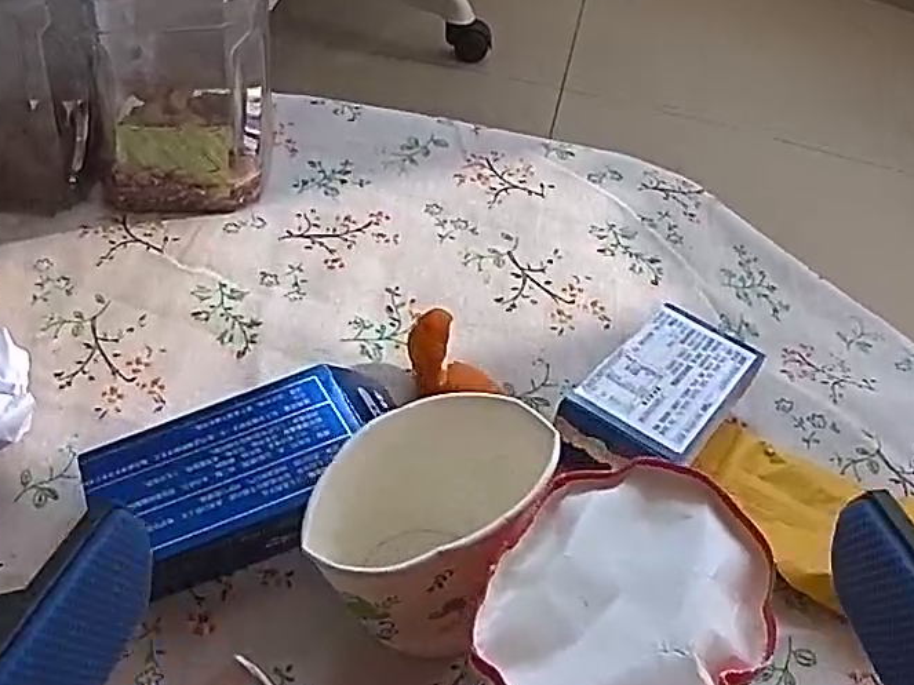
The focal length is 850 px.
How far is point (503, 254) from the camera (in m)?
0.446
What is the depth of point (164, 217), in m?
0.439
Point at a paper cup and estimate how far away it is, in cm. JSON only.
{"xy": [421, 531], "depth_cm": 24.2}
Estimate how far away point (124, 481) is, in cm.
27.2
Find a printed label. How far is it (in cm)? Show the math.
Pixel: (665, 375)
Opposite edges: (623, 346), (717, 413)
Size in the image = √((717 - 623)² + (413 - 346)²) = 115 px
Real size ≈ 5.2 cm
Distance = focal length × real size / size in the image = 850 × 5.2 / 115 = 38.4 cm
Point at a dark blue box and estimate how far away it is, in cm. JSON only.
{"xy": [217, 463], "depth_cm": 28.3}
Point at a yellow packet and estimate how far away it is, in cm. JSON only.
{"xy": [800, 518], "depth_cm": 32.5}
